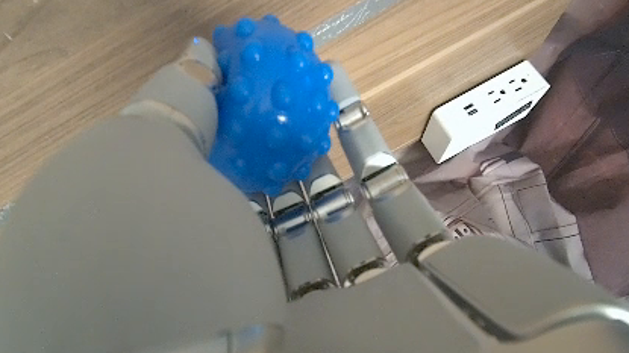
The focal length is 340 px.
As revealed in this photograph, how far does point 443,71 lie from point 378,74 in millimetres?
101

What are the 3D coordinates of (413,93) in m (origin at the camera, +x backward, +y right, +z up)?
(-0.402, 0.109, 0.084)

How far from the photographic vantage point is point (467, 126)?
1.487ft

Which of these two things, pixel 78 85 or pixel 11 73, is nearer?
pixel 11 73

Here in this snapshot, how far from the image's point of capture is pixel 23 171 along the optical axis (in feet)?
0.712

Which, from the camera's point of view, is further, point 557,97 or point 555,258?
point 557,97

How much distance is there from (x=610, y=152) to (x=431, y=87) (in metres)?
0.296

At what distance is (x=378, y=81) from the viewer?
346mm

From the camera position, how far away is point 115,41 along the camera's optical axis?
187 mm

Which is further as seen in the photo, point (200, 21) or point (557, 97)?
point (557, 97)

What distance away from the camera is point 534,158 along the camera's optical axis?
1.744 ft

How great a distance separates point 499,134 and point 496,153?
0.088 ft

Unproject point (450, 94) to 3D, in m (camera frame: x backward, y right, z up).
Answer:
(-0.454, 0.171, 0.092)

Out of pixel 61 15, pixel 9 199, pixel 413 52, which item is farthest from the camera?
pixel 413 52

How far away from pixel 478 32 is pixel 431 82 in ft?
0.197

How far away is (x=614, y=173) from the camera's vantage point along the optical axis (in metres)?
0.490

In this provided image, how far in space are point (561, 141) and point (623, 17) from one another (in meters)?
0.180

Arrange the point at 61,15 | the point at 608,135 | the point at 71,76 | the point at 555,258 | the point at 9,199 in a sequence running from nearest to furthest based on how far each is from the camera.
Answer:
the point at 61,15 → the point at 71,76 → the point at 9,199 → the point at 555,258 → the point at 608,135

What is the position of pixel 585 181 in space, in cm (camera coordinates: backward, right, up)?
(-49.1, 36.9, -0.9)

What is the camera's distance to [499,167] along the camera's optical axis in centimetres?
49.1

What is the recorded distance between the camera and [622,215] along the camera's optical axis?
1.510 ft

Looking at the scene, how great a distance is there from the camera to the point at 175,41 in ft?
0.673

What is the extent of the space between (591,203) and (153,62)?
539 mm
